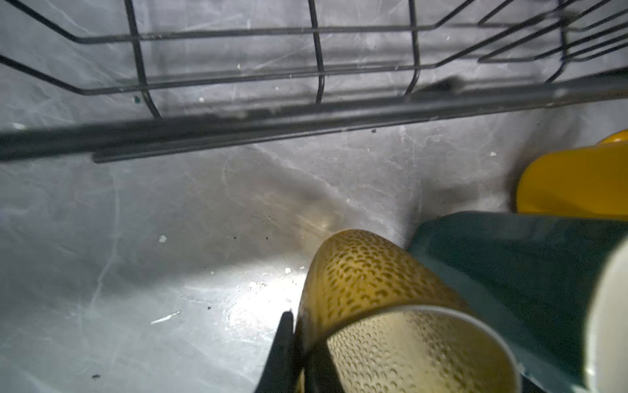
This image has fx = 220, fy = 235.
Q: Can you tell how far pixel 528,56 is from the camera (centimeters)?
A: 20.0
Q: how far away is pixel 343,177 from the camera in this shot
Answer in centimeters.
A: 17.4
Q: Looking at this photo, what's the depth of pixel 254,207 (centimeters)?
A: 16.2
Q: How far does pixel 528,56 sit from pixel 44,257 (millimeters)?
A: 407
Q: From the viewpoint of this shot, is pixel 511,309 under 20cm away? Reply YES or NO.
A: YES
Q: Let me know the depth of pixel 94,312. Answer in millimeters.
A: 145
